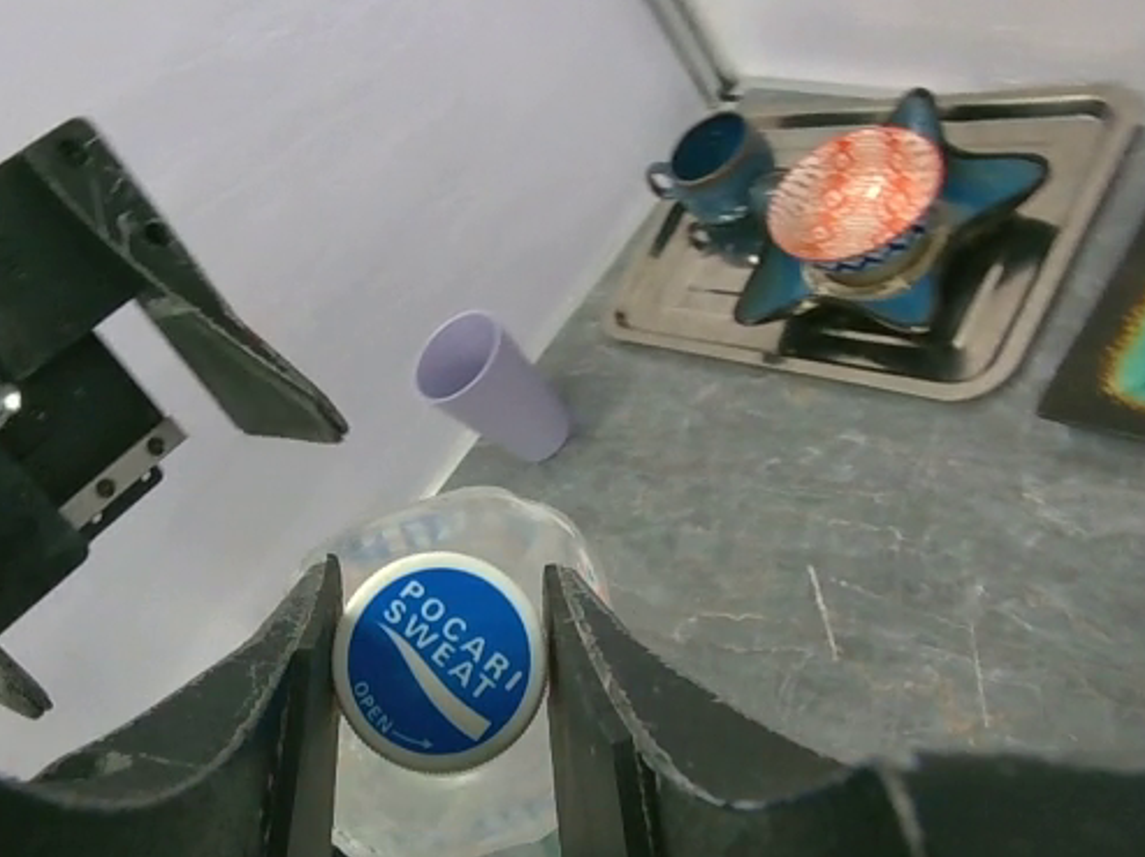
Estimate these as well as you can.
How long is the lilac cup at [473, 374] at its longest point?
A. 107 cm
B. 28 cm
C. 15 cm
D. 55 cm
C
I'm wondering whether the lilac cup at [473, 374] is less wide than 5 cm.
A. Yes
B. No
B
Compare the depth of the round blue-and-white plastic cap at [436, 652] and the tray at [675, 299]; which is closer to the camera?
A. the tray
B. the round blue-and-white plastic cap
B
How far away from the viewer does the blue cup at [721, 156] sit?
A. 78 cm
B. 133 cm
A
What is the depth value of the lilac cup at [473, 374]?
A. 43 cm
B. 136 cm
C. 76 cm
C
